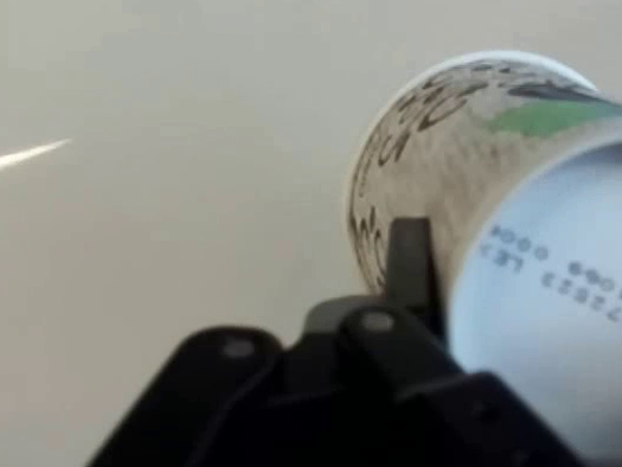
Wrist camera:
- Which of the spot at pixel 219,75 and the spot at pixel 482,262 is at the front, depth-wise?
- the spot at pixel 482,262
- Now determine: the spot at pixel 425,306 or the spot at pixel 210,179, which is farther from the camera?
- the spot at pixel 210,179
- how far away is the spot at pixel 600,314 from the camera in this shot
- about 14.5 centimetres
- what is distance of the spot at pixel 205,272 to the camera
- about 39.0 centimetres
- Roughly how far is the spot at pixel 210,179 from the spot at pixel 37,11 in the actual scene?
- about 10.0 centimetres
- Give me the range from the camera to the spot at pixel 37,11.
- about 37.5 centimetres
